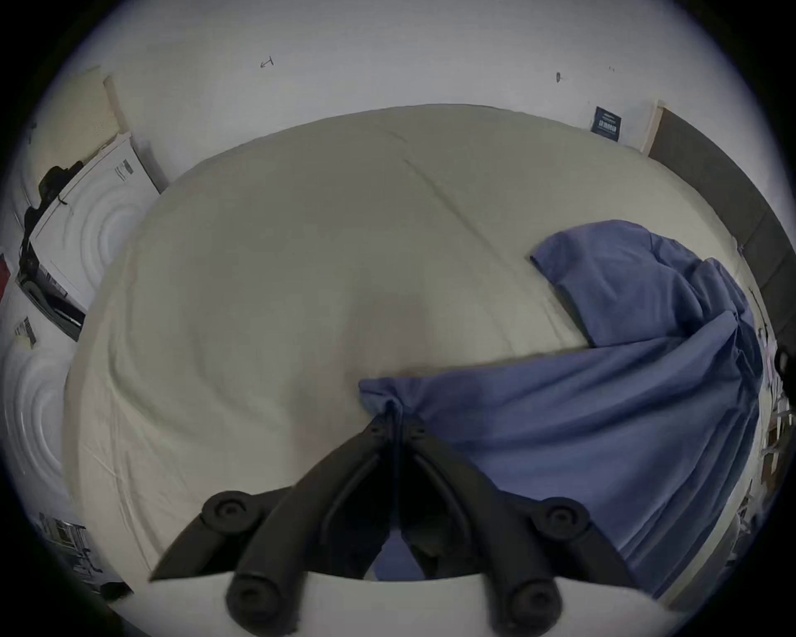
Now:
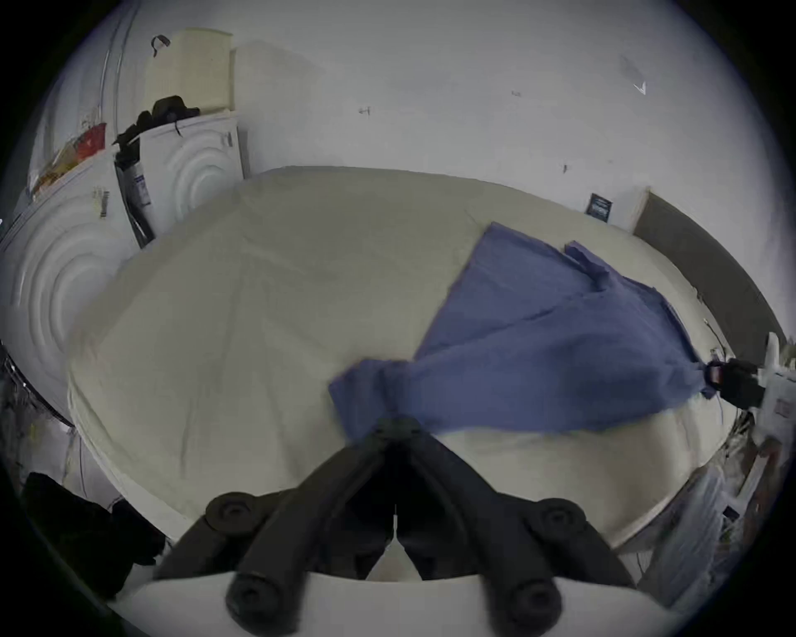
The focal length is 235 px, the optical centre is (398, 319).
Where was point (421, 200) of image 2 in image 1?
[331, 167]
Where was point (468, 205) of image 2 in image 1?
[421, 149]
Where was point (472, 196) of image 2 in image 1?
[430, 131]
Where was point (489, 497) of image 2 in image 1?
on the gripper
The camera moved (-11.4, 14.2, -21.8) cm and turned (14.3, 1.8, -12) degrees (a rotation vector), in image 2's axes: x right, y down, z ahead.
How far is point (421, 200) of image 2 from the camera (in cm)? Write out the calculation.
In image 1: (331, 167)
Lens distortion: too large to triangulate
Depth ≈ 51.8 cm
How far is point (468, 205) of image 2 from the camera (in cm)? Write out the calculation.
In image 1: (421, 149)
Lens distortion: too large to triangulate
Depth ≈ 53.8 cm
